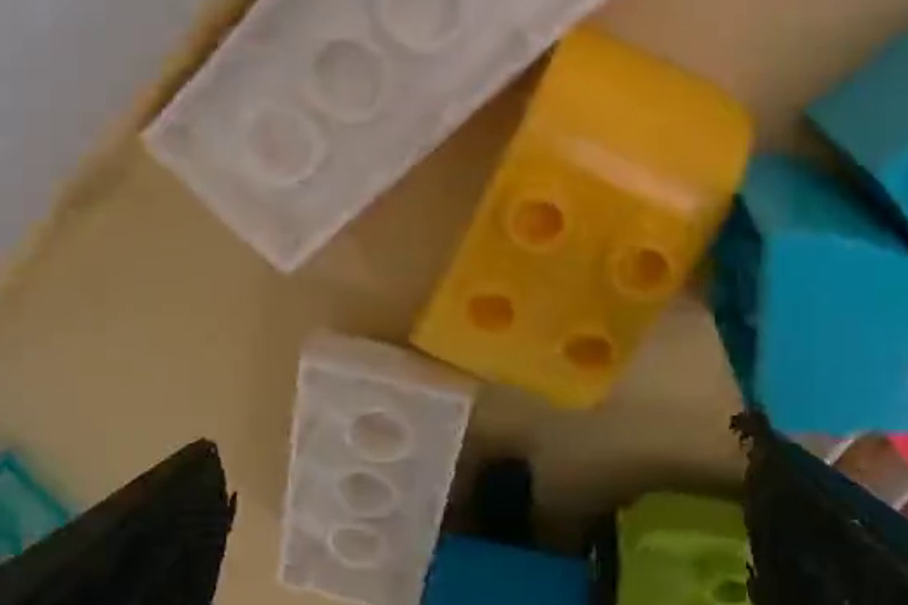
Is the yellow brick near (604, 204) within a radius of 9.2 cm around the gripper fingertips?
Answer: yes
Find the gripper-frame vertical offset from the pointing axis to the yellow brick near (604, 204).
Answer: up: 3.3 cm
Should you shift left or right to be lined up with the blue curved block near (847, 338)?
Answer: right
